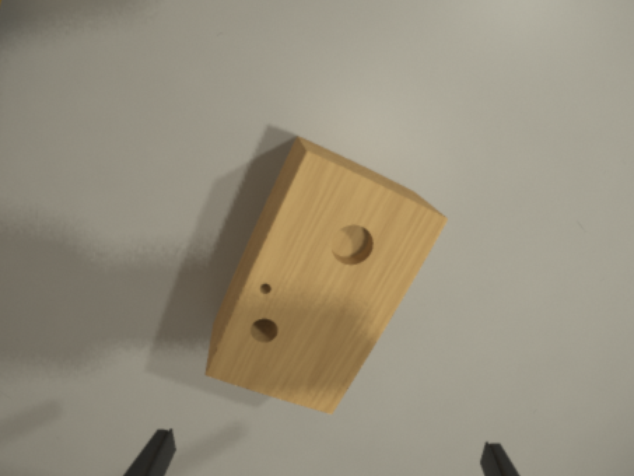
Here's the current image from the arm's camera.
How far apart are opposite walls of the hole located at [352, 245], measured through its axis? 16 mm
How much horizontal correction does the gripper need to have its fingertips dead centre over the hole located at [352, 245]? 54 mm
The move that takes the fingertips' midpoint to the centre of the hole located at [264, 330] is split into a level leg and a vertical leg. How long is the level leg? 25 mm
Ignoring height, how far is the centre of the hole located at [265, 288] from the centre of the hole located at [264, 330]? 19 mm
